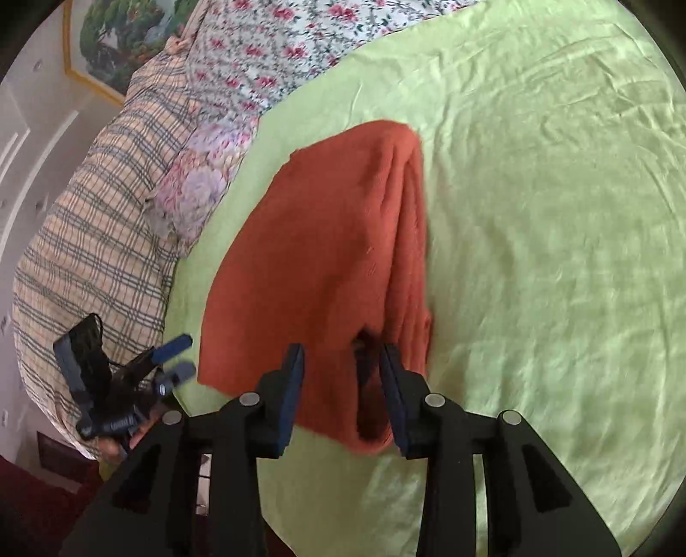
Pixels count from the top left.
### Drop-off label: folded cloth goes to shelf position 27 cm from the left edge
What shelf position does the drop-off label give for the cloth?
27 cm from the left edge

### Say how far the green sheet @ (557, 257) is from the surface at (243, 403). (Unit: cm) Answer in JSON.
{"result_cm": 15.4}

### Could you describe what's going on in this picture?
A folded reddish-orange cloth lies on a light green sheet, with the dark jaws of a gripper reaching toward it. Floral and plaid fabrics are bunched along the far side, and another dark gripper is visible at the left. Part of a framed picture shows in the upper left corner.

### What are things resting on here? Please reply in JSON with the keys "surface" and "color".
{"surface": "bed sheet", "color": "light green"}

### Say how far the surface at (382, 286) is from the flowered pillow @ (193, 188). (Unit: cm) Answer in JSON.
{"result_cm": 72.1}

### camera-to-flowered pillow @ (193, 188) minus camera-to-green sheet @ (557, 257) in cm? Answer in JSON.
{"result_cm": 53.3}

